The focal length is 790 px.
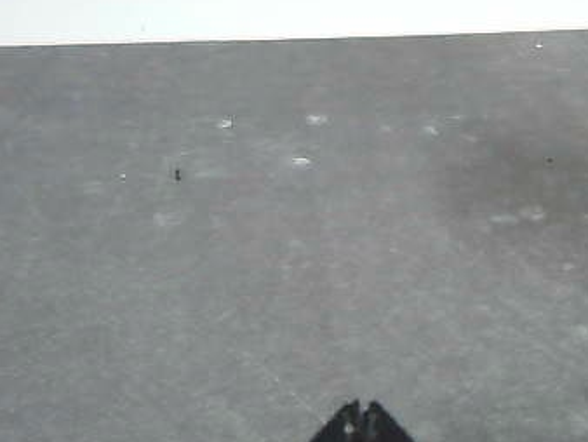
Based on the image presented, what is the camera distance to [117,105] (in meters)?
0.587

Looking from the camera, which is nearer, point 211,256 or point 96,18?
point 211,256

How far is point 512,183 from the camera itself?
18.31 inches

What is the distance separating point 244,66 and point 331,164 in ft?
0.649

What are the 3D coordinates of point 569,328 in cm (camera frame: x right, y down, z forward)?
(12.2, 4.7, 33.9)

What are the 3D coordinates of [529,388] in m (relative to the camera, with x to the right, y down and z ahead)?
(0.094, 0.067, 0.305)

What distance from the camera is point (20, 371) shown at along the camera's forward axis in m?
0.328

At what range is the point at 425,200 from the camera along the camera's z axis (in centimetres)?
44.7

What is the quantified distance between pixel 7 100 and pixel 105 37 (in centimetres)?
14.9

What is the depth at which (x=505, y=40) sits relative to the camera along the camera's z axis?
71.1cm

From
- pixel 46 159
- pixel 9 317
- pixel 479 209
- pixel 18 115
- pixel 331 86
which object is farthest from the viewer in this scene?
pixel 331 86

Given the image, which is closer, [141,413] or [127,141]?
[141,413]

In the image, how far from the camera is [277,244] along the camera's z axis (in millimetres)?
410

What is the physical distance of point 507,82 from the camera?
618mm

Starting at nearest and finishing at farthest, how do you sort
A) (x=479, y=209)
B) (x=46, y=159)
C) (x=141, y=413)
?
(x=141, y=413) < (x=479, y=209) < (x=46, y=159)

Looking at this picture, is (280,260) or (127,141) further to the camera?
(127,141)

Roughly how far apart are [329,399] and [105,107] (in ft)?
1.145

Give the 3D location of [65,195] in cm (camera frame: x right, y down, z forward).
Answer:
(-12.9, -1.4, 46.5)

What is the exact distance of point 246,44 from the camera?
71.0cm

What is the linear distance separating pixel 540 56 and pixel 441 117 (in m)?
0.167

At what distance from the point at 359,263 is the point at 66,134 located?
249 millimetres

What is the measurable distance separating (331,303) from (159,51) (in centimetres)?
40.5

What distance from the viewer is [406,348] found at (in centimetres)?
33.0
